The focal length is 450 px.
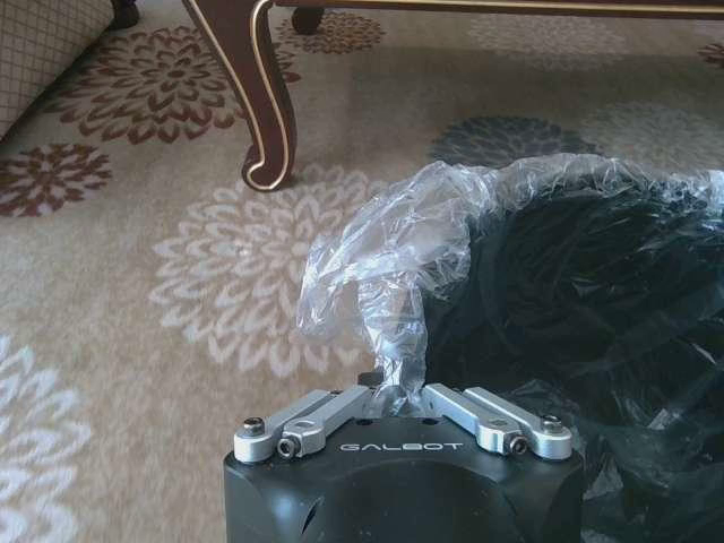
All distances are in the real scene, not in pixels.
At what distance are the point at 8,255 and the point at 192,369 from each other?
379 millimetres

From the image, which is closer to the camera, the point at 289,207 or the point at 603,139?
the point at 289,207

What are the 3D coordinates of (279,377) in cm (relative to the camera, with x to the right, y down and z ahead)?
(-10.5, 12.5, 55.9)

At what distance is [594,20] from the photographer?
1.378 meters

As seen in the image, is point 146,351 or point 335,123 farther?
point 335,123

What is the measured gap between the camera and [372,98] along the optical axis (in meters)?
1.019

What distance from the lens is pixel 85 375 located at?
552 millimetres

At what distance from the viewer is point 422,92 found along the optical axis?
1045 mm

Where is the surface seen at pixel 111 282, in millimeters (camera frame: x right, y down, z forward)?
(-370, 7, 650)

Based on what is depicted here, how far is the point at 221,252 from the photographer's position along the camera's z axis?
0.694 m

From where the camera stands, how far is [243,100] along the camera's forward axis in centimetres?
66.5

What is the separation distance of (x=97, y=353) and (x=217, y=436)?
0.206 m

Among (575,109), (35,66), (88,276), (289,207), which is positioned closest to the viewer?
(88,276)

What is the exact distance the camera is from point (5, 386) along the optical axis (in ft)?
1.770

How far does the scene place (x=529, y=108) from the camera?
3.333ft

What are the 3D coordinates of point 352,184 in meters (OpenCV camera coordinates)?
(-0.021, -0.168, 0.813)

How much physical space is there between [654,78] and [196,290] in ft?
4.000

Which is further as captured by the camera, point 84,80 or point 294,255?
point 84,80

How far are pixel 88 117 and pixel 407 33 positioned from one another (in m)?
0.862

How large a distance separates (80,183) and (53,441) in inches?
19.15

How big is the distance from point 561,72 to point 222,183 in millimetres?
905

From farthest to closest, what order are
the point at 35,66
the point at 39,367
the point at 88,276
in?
1. the point at 35,66
2. the point at 88,276
3. the point at 39,367

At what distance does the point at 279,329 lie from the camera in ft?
1.988
